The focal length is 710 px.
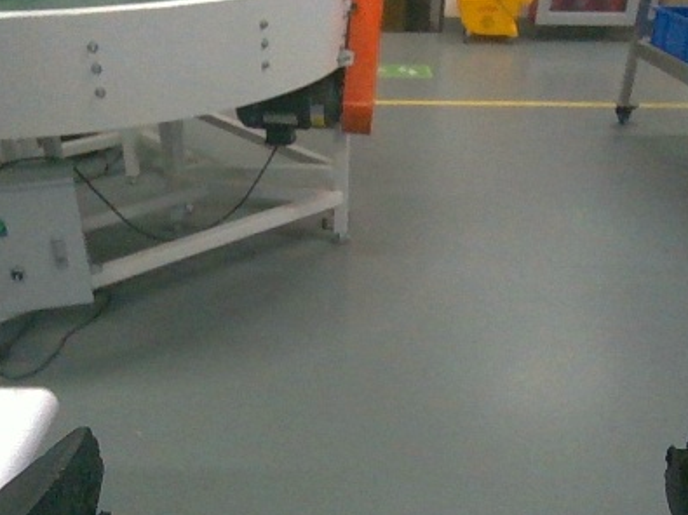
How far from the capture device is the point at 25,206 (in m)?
1.52

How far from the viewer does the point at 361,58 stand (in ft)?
6.35

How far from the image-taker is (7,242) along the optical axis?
5.054 feet

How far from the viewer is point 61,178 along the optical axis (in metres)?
1.54

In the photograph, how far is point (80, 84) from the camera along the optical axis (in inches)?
54.45

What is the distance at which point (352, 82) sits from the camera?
6.359 ft

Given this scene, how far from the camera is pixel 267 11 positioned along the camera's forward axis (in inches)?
61.58
